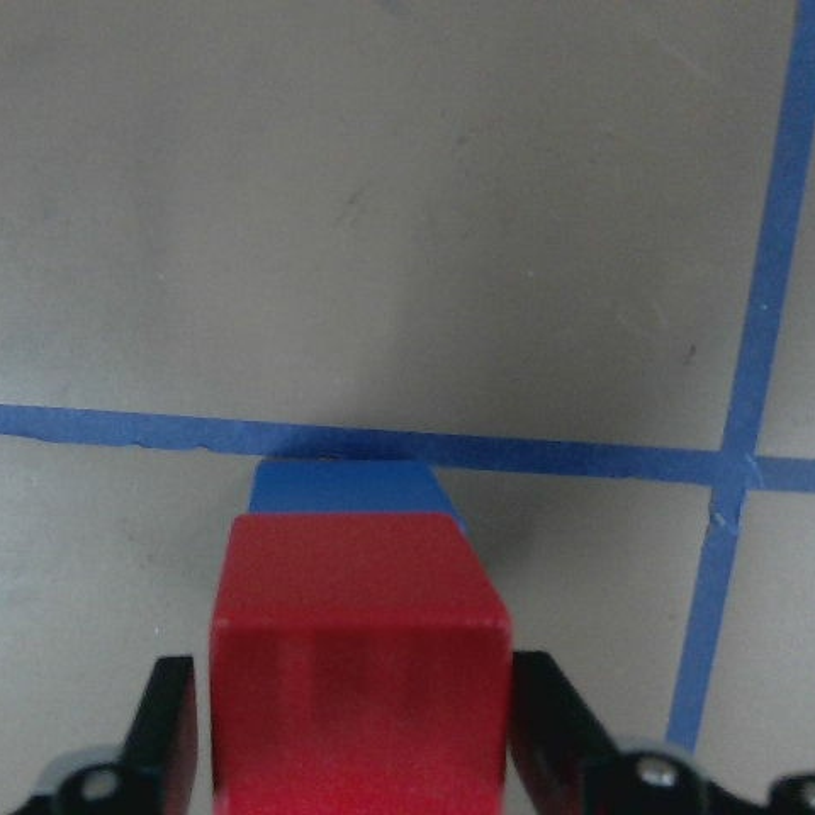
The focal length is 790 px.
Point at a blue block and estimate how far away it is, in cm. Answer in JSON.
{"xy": [348, 486], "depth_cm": 19.6}
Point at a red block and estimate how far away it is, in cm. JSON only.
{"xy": [357, 681], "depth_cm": 12.9}
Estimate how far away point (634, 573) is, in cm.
22.9
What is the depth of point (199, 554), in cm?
22.8
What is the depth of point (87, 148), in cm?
20.4
